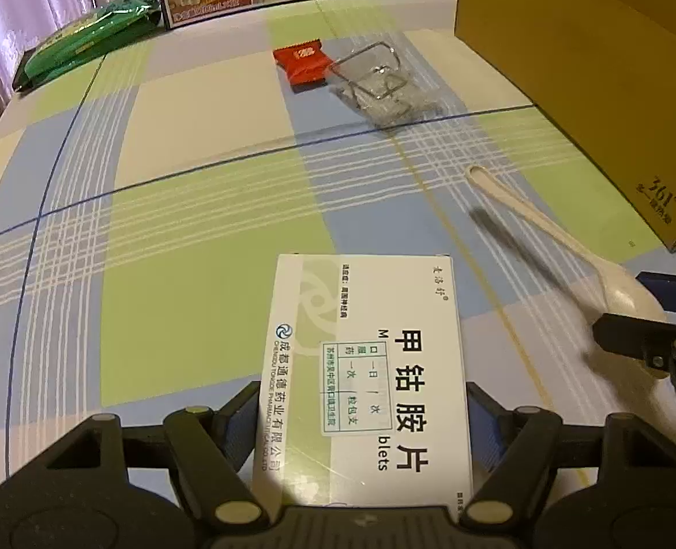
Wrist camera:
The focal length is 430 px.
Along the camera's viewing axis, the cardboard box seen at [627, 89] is 22.6 cm out.
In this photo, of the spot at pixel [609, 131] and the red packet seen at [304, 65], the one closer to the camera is the spot at pixel [609, 131].
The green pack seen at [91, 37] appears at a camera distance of 42.1 cm.
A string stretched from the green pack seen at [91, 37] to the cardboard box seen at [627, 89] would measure 57.4 cm.
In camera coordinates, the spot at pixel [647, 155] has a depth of 22.9 cm.
